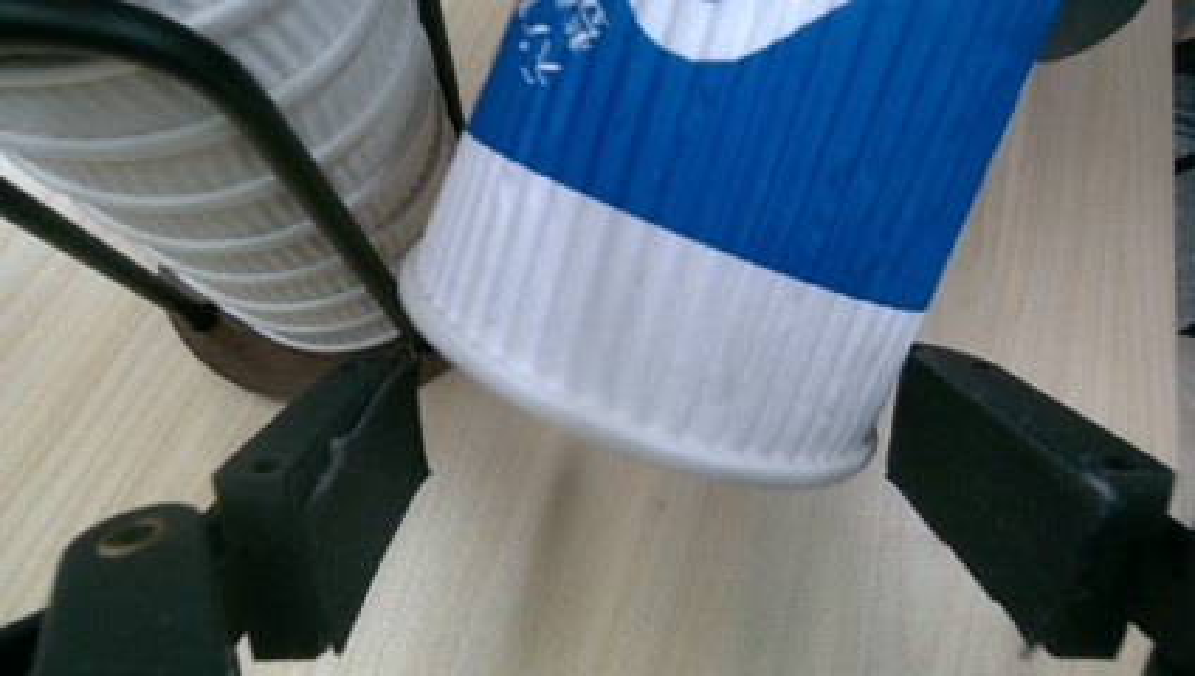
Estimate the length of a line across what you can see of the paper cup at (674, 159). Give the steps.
Physical span ≈ 5.9 cm
Endpoints: (489, 82), (940, 269)
Span in the image = √((940 - 489)² + (269 - 82)²) = 488 px
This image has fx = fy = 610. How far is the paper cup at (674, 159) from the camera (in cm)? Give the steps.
Depth = focal length · physical span / span in the image = 610 · 5.9 / 488 = 7.4 cm
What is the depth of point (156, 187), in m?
0.10
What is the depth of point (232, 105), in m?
0.08
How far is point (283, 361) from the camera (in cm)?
17.7
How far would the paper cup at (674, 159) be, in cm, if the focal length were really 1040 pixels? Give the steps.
Depth = focal length · physical span / span in the image = 1040 · 5.9 / 488 = 12.6 cm
